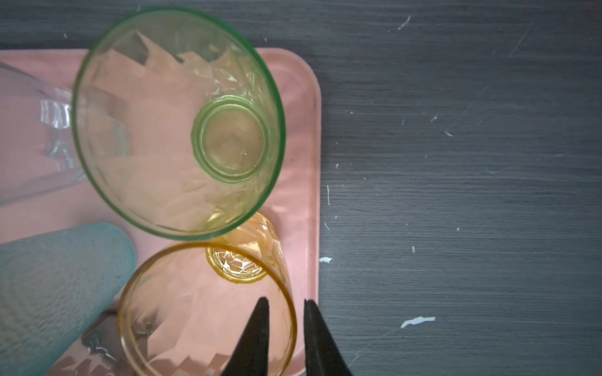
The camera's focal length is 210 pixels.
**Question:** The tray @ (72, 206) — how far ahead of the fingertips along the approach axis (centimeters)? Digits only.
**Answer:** 9.7

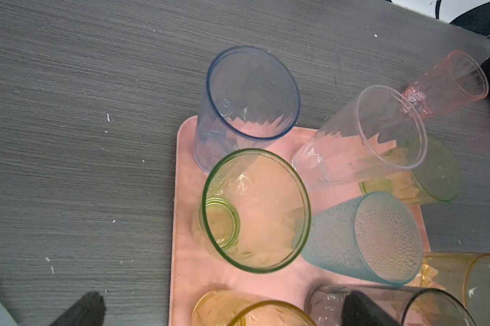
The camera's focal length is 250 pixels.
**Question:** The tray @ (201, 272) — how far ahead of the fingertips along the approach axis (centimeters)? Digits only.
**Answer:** 14.3

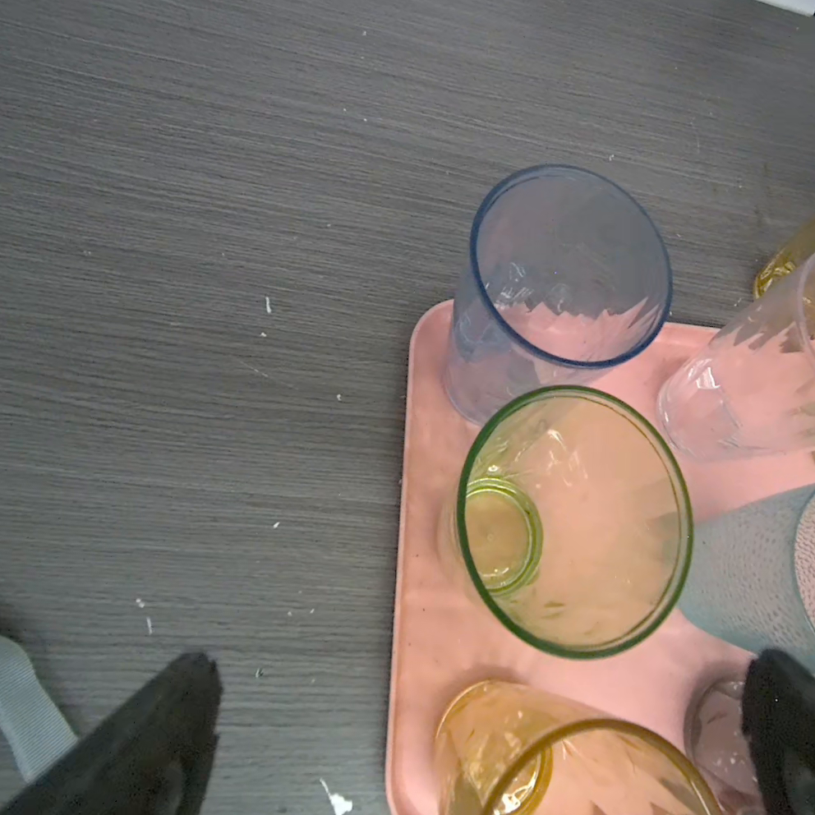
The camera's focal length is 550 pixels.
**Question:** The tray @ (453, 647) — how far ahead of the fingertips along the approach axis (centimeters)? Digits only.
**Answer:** 13.8

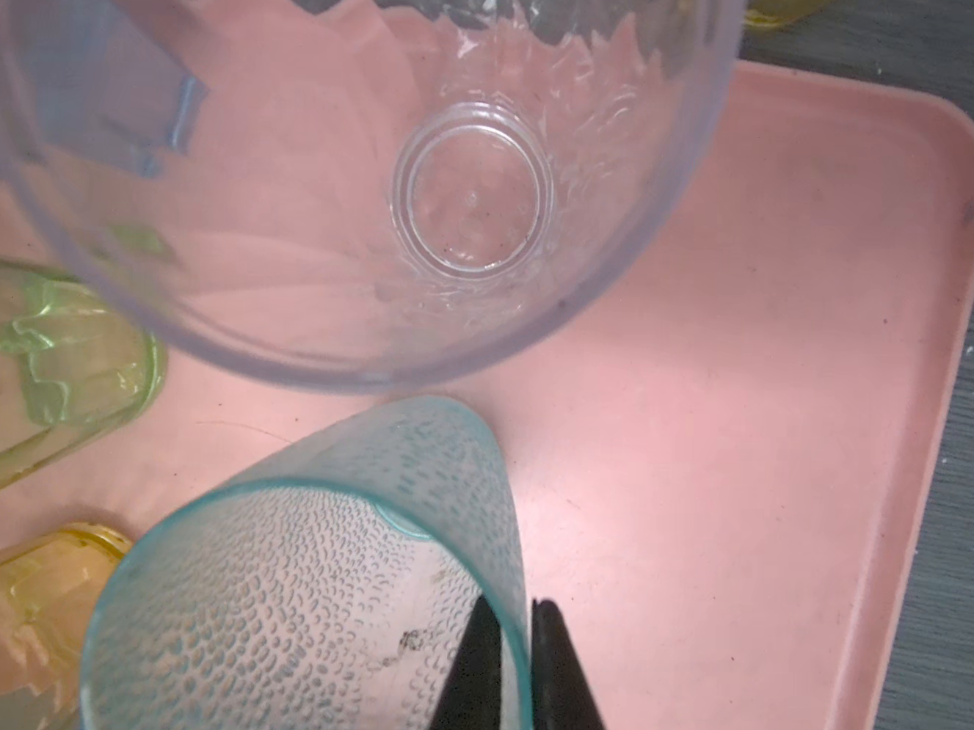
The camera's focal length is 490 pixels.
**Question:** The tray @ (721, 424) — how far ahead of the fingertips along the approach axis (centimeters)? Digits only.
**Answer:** 10.0

